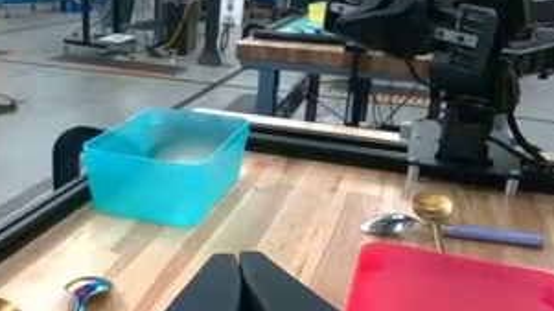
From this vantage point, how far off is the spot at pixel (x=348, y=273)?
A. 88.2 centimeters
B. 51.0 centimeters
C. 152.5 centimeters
B
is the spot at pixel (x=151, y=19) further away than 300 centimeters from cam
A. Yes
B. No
A
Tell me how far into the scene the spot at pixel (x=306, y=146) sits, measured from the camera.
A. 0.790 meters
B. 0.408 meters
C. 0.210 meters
A
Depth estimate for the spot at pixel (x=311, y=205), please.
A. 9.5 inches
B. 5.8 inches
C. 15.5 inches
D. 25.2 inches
D
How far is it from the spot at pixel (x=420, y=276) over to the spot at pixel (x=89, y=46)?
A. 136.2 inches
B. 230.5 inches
B
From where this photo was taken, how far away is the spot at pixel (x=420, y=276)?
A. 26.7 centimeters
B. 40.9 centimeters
B
